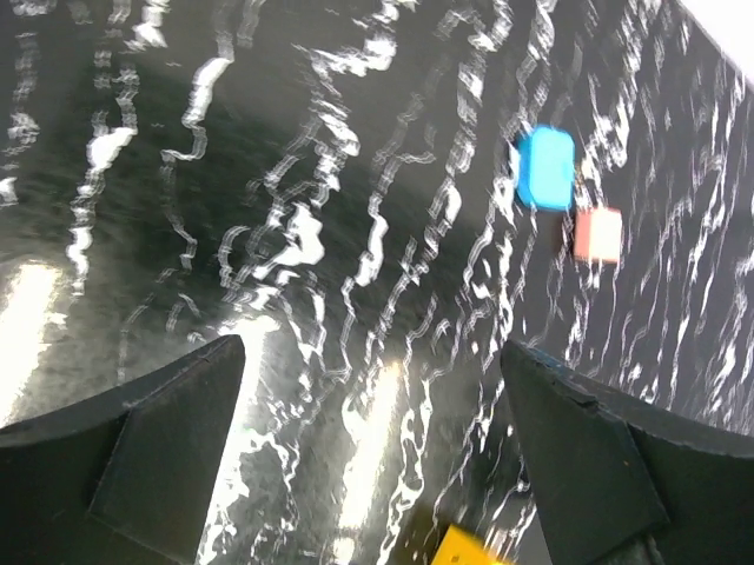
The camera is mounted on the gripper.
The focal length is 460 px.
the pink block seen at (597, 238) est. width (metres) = 0.043
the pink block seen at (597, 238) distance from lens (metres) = 0.422
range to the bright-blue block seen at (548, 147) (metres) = 0.397
